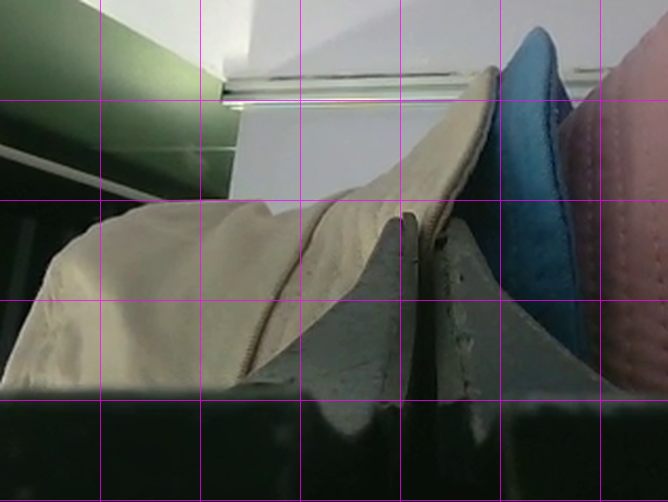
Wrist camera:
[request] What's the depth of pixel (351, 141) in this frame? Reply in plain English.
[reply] From where the picture was taken, pixel (351, 141) is about 103.2 centimetres away.
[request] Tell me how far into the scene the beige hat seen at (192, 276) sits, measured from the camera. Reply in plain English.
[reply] The image puts the beige hat seen at (192, 276) at a depth of 20.6 centimetres.
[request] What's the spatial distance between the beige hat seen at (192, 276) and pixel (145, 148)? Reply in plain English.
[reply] As the crow flies, the beige hat seen at (192, 276) to pixel (145, 148) is 219.6 centimetres.
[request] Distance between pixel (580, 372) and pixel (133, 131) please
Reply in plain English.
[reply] The direct distance between pixel (580, 372) and pixel (133, 131) works out to 216.0 centimetres.
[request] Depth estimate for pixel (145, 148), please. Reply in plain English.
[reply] In camera coordinates, pixel (145, 148) has a depth of 232.9 centimetres.
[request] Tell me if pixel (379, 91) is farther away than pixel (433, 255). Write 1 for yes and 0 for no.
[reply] 1
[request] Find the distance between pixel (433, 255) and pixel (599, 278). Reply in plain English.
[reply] The 3D distance between pixel (433, 255) and pixel (599, 278) comes to 3.0 centimetres.
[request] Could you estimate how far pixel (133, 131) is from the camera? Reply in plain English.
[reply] From the viewpoint of this photo, pixel (133, 131) is 215.0 centimetres away.
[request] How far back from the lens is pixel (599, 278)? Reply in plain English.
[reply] Looking through the camera, pixel (599, 278) is about 13.4 centimetres away.
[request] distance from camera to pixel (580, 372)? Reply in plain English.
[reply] Along the camera's viewing axis, pixel (580, 372) is 8.1 centimetres out.
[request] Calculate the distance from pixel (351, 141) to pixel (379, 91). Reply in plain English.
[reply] The vector from pixel (351, 141) to pixel (379, 91) has a length of 7.6 centimetres.
